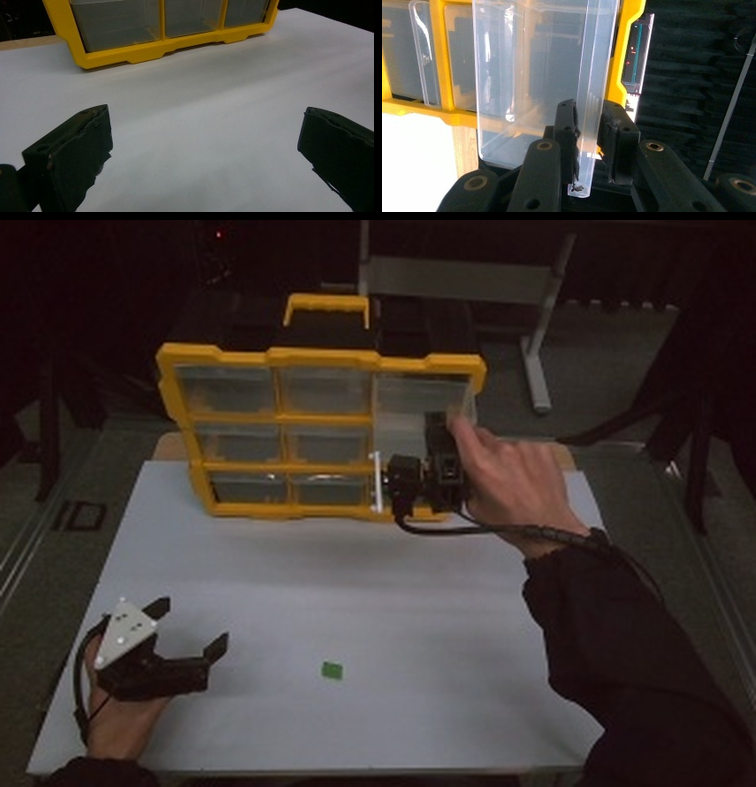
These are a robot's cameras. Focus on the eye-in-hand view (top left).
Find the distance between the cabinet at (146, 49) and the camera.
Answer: 30.1 centimeters
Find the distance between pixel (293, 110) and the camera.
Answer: 24.6 centimeters
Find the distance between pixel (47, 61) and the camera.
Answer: 29.7 centimeters
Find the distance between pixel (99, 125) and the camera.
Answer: 8.0 centimeters
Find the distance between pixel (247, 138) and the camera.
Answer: 20.7 centimeters
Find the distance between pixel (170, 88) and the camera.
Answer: 26.4 centimeters
